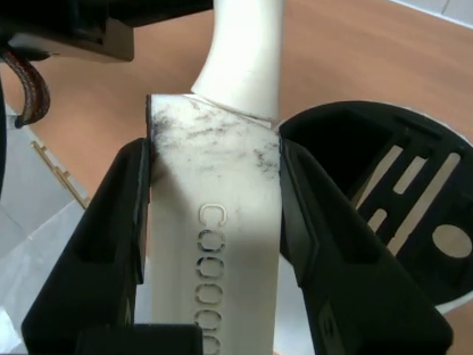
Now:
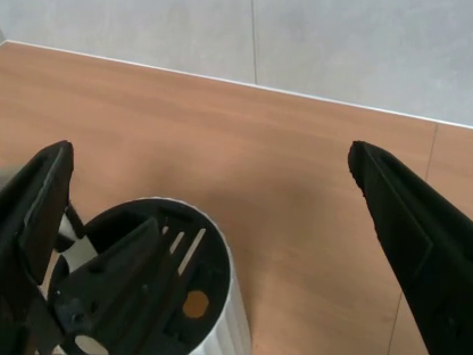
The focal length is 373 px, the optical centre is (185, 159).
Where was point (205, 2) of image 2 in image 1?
out of view
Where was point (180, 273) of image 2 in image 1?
[405, 199]
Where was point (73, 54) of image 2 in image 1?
out of view
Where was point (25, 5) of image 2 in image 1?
out of view
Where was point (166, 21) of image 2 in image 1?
out of view
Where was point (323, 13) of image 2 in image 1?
out of view
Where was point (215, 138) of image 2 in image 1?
[373, 66]
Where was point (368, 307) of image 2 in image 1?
out of view
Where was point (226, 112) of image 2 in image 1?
[391, 39]
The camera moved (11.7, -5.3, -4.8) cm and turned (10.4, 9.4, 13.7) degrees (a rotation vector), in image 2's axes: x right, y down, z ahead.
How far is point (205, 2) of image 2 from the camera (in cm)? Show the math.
Match in image 1: out of view, so can't triangulate
Estimated depth: about 69.0 cm
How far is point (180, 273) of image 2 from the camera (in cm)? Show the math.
Match in image 1: (405, 199)
Lens distortion: small
With the camera's turn undone = (405, 199) rotated by (-10.4, -9.4, -13.7) degrees = (344, 219)
Disparity in x = 344 - 180 = 164 px
Pixels from centre = 344 - 185 = 159 px
Depth = (focal length * move right - pixels from centre * move ahead) / disparity = (373 * 11.7 - 159 * (-4.8)) / 164 = (4364.1 - (-763.2)) / 164 = 5127.3 / 164 = 31.3 cm
